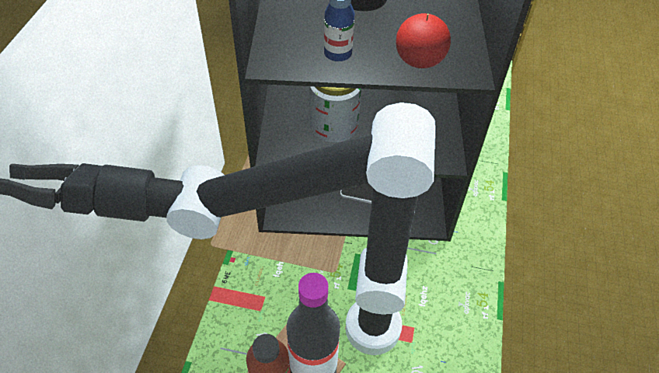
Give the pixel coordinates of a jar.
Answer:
[334, 113]

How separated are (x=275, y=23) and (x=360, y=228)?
1.421ft

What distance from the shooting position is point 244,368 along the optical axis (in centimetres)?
98.9

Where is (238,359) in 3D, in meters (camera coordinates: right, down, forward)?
(-0.153, 0.292, 0.999)

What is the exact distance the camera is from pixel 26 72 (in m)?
1.003

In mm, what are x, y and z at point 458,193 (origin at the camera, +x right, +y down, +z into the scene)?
(231, 13, 1056)

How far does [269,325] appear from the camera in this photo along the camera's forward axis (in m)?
1.038

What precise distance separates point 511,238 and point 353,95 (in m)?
1.275

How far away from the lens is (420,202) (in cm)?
120.0

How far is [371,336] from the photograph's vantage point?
0.992 metres

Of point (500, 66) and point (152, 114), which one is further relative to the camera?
point (152, 114)

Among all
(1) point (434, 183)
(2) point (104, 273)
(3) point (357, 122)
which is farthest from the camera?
(2) point (104, 273)

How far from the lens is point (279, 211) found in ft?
3.865

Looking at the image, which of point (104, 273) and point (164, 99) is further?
point (164, 99)

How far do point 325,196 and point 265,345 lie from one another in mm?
560

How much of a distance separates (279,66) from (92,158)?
0.604 m

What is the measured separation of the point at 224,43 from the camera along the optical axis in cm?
265.3

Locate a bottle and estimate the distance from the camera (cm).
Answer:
(313, 329), 62.2 cm

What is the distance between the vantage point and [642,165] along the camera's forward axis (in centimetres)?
226.1
